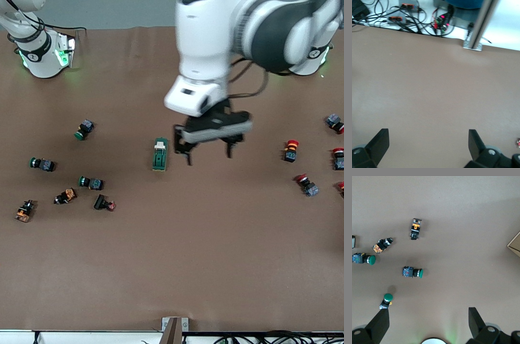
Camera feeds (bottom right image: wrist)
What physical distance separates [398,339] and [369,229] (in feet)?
1.842

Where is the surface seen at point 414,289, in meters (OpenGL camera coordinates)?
(-0.094, -0.129, -0.596)

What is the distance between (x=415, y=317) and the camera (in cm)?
65.0

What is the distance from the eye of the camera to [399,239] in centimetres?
52.1

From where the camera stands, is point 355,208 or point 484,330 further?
point 355,208

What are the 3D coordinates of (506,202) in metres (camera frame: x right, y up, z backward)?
(0.249, 0.203, -0.473)

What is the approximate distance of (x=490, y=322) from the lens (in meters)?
0.658

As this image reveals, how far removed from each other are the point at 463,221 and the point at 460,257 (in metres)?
0.141

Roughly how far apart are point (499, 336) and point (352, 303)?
0.698 metres

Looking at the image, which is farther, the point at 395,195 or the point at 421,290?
the point at 421,290

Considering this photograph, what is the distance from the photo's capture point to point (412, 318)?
2.145 feet

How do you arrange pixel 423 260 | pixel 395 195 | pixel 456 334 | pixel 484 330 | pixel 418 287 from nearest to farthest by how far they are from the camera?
pixel 484 330
pixel 395 195
pixel 423 260
pixel 418 287
pixel 456 334

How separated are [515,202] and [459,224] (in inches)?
8.29

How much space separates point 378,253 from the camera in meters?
0.521

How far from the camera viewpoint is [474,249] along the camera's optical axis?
53.3cm

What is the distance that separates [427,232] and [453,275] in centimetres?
20.7

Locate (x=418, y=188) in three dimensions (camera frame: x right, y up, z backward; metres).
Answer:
(-0.060, 0.245, -0.460)

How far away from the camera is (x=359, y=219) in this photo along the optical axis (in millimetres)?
497

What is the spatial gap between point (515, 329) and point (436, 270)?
0.518 m

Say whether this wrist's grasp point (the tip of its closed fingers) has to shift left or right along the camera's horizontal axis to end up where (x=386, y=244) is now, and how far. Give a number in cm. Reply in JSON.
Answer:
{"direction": "left", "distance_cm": 17.5}

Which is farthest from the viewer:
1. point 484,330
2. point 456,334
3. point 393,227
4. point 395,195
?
point 456,334

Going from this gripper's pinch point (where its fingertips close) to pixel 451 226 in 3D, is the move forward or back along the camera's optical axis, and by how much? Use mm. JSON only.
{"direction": "forward", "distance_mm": 339}

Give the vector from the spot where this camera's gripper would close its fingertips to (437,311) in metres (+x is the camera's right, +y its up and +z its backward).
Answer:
(0.014, -0.184, -0.474)

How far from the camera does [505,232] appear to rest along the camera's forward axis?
50.8 cm

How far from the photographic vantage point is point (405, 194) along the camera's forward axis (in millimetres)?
467

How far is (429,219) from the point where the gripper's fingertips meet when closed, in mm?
392

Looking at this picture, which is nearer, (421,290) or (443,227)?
(443,227)
